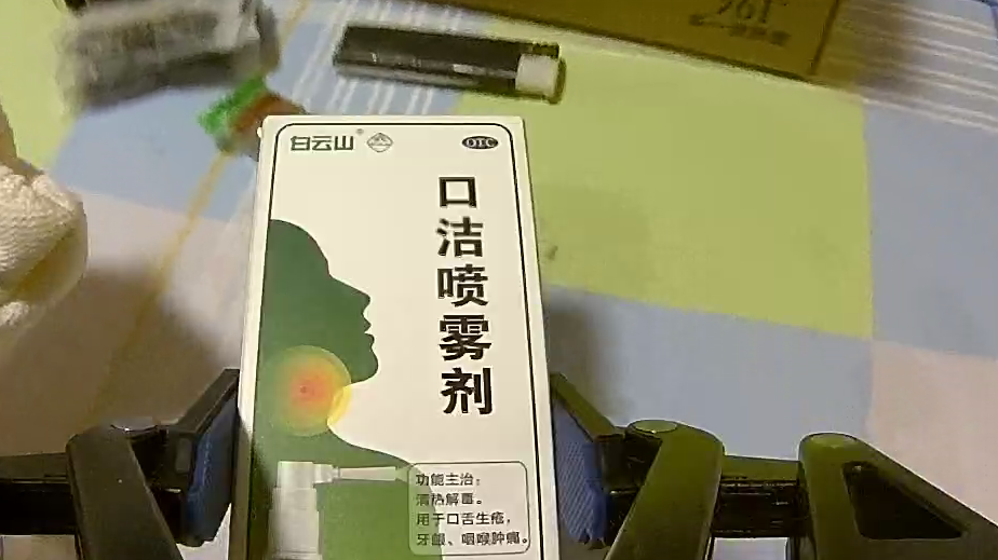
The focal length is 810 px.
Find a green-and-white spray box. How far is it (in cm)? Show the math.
Position in the image: (395, 346)
Edges: (242, 360), (546, 369)
Span in the image = sqrt((546 - 242)**2 + (369 - 360)**2) = 304 px
Actual span ~ 4.9 cm
Distance = focal length * actual span / span in the image = 810 * 4.9 / 304 = 13.1 cm
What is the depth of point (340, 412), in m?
0.124
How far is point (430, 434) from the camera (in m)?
0.122
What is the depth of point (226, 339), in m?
0.243
